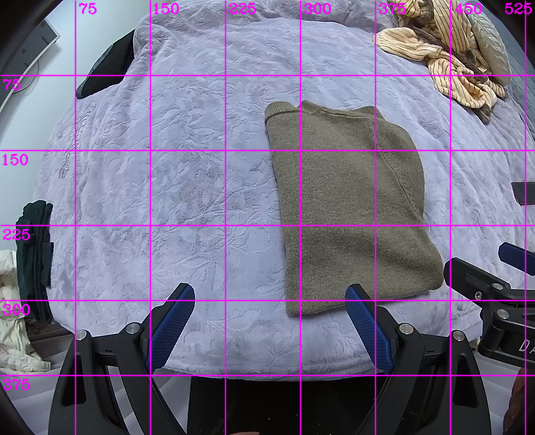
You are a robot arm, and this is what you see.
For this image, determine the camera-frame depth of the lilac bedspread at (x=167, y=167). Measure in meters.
0.277 m
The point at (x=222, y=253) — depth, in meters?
0.246 m
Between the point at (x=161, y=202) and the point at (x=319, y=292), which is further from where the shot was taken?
The point at (x=161, y=202)
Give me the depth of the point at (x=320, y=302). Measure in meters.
0.192 m
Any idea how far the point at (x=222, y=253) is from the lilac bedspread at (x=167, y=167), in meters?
0.160 m
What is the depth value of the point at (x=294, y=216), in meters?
0.211 m
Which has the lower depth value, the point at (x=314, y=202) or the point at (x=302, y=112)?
The point at (x=314, y=202)
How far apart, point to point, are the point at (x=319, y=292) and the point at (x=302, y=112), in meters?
0.232 m
